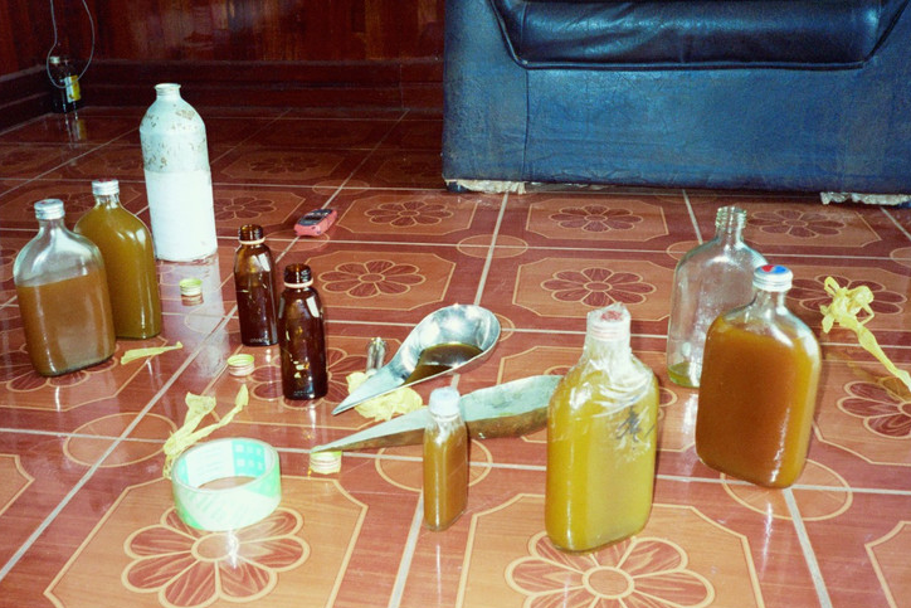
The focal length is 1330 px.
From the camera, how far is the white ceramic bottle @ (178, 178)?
171.0 cm
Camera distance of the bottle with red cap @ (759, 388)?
112.2 cm
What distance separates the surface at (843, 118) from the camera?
192.7 cm
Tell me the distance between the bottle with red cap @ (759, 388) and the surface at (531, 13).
97.6 cm
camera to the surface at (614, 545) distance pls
110.8 cm
